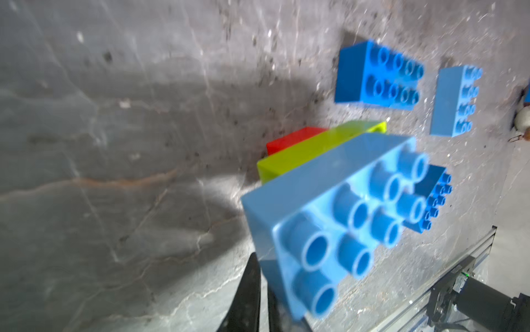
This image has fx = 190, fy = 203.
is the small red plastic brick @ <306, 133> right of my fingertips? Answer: Yes.
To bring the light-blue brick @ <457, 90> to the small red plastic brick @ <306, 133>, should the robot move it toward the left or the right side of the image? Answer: Left.
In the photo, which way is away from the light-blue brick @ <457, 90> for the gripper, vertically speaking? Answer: Down.
